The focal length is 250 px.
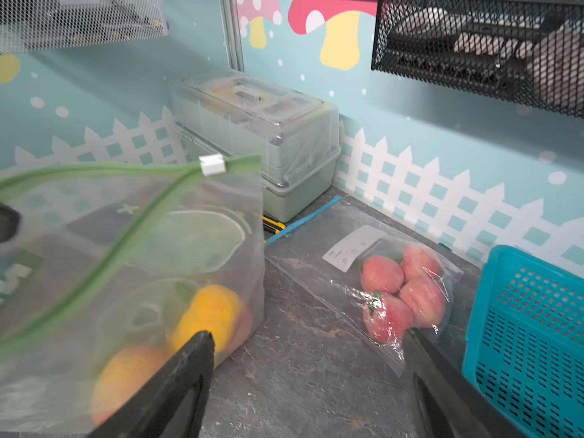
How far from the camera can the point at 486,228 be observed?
0.493 metres

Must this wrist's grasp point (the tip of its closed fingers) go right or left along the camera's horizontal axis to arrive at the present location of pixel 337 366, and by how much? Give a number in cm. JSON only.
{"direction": "right", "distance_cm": 6.3}

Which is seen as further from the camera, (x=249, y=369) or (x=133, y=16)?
(x=133, y=16)

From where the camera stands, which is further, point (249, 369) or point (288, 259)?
point (288, 259)

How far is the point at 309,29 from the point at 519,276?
0.633 meters

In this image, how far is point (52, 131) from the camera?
54.8cm

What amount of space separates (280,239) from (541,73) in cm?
45.6

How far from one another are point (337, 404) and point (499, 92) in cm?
41.7

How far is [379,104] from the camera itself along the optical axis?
0.530m

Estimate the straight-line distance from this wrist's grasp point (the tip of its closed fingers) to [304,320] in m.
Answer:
0.350

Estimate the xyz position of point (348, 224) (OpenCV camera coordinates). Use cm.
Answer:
(13.6, 1.1, 57.9)

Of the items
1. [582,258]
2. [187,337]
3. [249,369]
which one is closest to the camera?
[187,337]

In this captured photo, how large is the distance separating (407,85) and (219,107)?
1.286 ft

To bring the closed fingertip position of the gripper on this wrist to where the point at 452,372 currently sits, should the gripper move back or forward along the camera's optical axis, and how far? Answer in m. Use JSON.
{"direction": "back", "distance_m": 0.024}

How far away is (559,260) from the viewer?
0.431 m

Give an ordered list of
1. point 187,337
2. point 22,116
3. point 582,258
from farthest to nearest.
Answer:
1. point 22,116
2. point 582,258
3. point 187,337

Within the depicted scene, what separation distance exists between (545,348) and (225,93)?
29.61 inches

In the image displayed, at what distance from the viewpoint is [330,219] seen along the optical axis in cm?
59.0

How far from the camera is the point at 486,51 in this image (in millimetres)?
257

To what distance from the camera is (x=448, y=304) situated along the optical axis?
15.13 inches

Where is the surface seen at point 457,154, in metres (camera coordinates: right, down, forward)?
(0.331, -0.120, 0.468)

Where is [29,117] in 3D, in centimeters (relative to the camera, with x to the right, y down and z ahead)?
(-52.2, -18.8, 51.4)

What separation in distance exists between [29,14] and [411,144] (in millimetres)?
669

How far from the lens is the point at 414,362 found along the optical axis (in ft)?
0.282

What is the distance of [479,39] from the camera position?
0.259 m

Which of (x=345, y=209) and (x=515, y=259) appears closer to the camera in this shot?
(x=515, y=259)

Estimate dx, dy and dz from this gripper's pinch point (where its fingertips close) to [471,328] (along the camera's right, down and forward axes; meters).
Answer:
(0.225, 0.084, 0.211)
